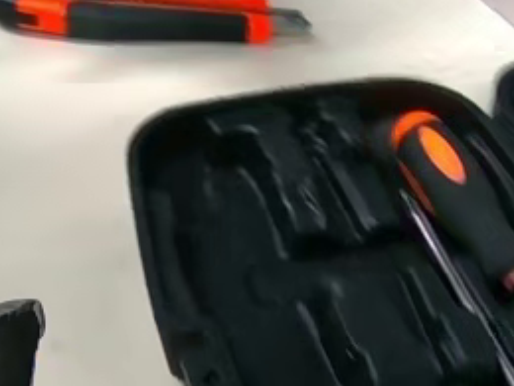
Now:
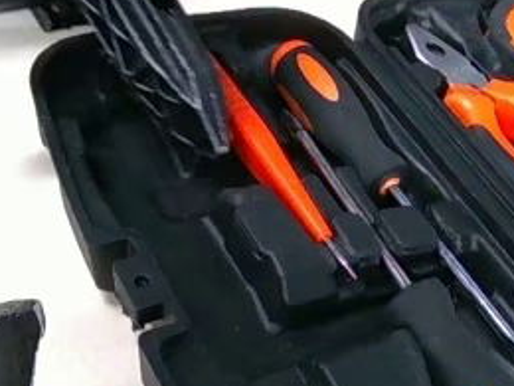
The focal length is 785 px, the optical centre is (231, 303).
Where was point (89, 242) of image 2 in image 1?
[164, 329]
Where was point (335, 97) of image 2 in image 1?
[459, 177]
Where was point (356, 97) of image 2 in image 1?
[486, 178]
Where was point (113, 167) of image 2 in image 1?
[206, 246]
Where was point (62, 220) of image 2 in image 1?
[148, 300]
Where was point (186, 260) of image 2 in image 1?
[272, 353]
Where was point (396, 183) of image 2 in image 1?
out of view
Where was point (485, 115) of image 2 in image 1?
out of view
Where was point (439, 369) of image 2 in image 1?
out of view
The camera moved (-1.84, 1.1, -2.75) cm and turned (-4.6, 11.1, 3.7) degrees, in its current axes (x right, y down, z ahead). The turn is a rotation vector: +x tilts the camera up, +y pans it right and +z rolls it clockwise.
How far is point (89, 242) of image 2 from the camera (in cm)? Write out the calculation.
In image 1: (164, 329)
Lens distortion: small
With the camera's turn undone = (164, 329) rotated by (4.6, -11.1, -3.7) degrees = (6, 275)
Disparity in x = 6 − 89 = -83 px
Pixels from centre = 6 − 231 = -225 px
Depth = (focal length × move right − pixels from centre × move ahead) / disparity = (785 × (-1.84) − (-225) × (-2.75)) / (-83) = (-1444.4 − 618.75) / (-83) = -2063.15 / (-83) = 24.9 cm
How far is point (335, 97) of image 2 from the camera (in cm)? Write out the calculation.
In image 1: (459, 177)
Lens distortion: small
With the camera's turn undone = (459, 177) rotated by (4.6, -11.1, -3.7) degrees = (293, 107)
Disparity in x = 293 − 335 = -42 px
Pixels from centre = 293 − 231 = 62 px
Depth = (focal length × move right − pixels from centre × move ahead) / disparity = (785 × (-1.84) − 62 × (-2.75)) / (-42) = (-1444.4 − (-170.5)) / (-42) = -1273.9 / (-42) = 30.3 cm
